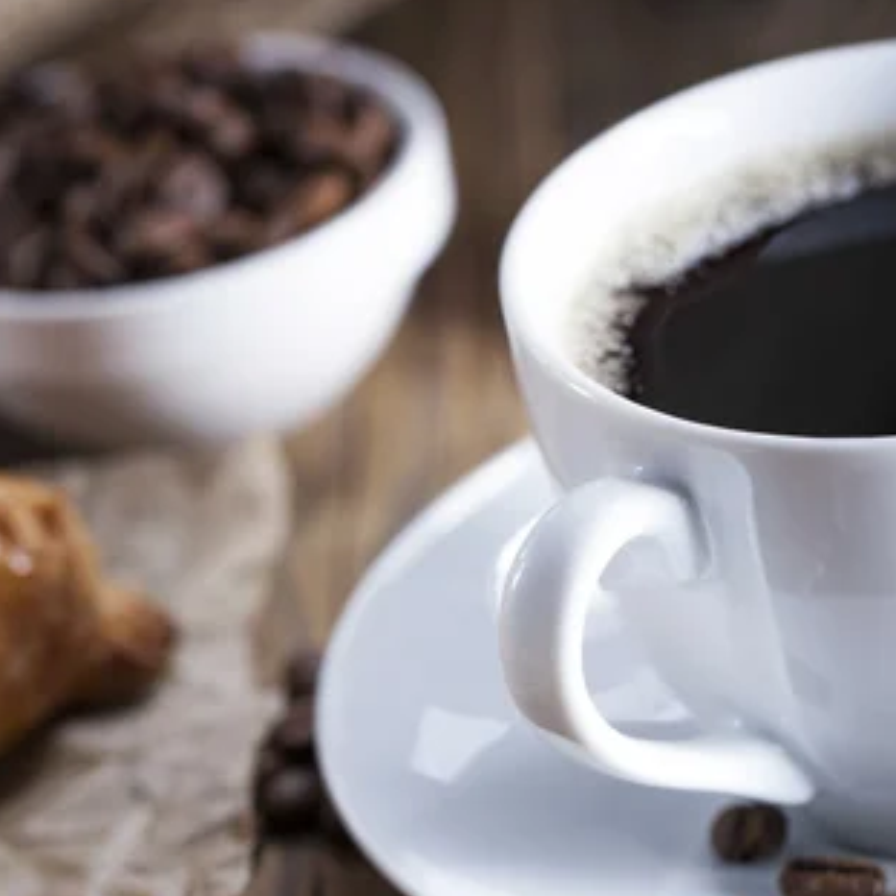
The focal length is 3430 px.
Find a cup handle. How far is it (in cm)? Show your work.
Location: (560, 643)
Endpoints: (545, 514), (701, 787)
Apparent size = sqrt((701 - 545)^2 + (787 - 514)^2) = 314 px
Real size ≈ 3.3 cm
Depth = focal length * real size / apparent size = 3430 * 3.3 / 314 = 36.0 cm
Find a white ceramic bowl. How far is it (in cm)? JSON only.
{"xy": [194, 318], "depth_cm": 48.8}
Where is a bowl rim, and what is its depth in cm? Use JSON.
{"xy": [180, 286], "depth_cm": 48.7}
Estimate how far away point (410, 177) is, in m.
0.504
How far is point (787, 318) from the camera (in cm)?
38.1
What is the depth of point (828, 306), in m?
0.382
